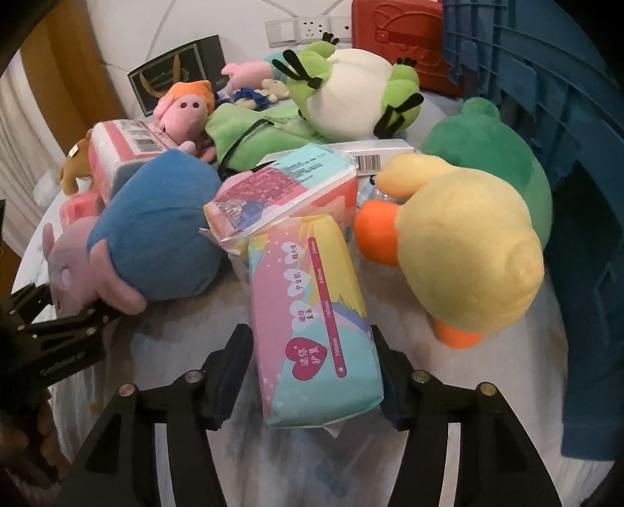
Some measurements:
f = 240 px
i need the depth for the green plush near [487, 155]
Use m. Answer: Maybe 0.098 meters.
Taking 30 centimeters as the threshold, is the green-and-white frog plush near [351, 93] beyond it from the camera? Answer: No
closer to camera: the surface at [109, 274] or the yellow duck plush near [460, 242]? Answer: The yellow duck plush near [460, 242] is the nearer one.
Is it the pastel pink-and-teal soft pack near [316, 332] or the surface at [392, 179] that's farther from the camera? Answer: The surface at [392, 179] lies farther out.
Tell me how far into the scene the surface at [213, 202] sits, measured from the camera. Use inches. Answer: Depth: 4.4 inches.
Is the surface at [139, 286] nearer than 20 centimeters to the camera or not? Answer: Yes
